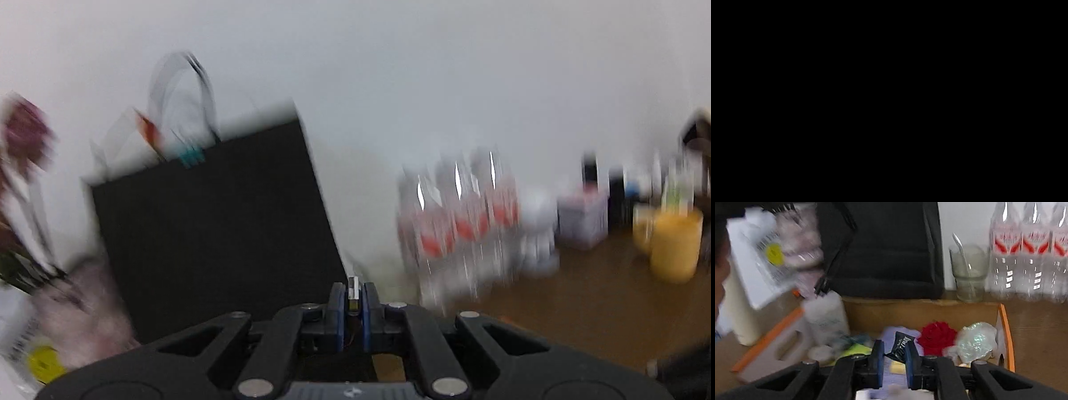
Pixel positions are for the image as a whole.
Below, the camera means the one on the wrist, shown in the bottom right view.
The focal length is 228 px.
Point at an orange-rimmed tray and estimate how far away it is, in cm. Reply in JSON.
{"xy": [1005, 332], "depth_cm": 25.4}
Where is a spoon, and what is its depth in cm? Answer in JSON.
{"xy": [962, 252], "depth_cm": 46.1}
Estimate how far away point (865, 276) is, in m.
0.480
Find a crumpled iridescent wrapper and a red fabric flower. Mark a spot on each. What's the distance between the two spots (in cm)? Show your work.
Crumpled iridescent wrapper: pixel (976, 341), depth ~ 27.9 cm
Red fabric flower: pixel (937, 337), depth ~ 31.9 cm
Offset across the image ~ 4.4 cm
Depth offset = 31.9 - 27.9 = 4.0 cm
Total distance = sqrt(offset across the image**2 + depth offset**2) = sqrt(4.4**2 + 4.0**2) = 5.9 cm
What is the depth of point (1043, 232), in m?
0.361
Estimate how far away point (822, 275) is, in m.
0.560
